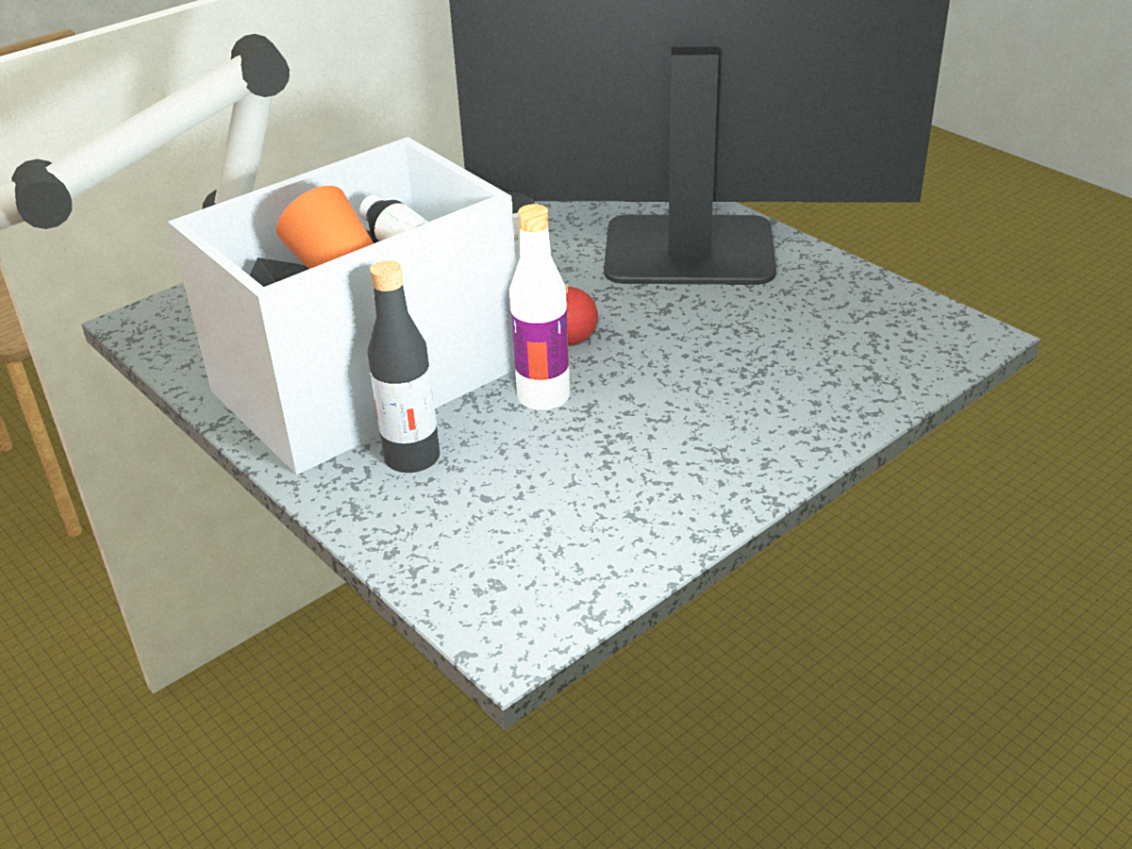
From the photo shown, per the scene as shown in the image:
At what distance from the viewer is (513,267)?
1.407m

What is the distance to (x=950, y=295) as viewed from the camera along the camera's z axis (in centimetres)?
322.8

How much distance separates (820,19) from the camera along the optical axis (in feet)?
4.863

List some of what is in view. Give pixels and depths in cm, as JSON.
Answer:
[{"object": "monitor", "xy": [697, 115], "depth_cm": 153.7}]

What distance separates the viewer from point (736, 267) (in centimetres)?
163.0

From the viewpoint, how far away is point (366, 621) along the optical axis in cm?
240.0

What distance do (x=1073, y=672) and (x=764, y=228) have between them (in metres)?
1.077

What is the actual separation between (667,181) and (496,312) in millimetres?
341

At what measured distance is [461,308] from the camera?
1386 mm

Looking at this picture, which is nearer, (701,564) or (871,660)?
(701,564)

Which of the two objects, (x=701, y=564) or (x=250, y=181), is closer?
(x=701, y=564)

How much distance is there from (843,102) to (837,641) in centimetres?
111.4

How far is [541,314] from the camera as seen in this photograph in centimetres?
134.5

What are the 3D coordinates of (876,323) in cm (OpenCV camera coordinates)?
(37.4, -12.2, 153.5)

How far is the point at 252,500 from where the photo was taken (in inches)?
87.80

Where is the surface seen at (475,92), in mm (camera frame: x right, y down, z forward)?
(-111, -408, 1569)

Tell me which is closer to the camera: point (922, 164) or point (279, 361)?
point (279, 361)

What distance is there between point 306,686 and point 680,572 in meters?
1.256
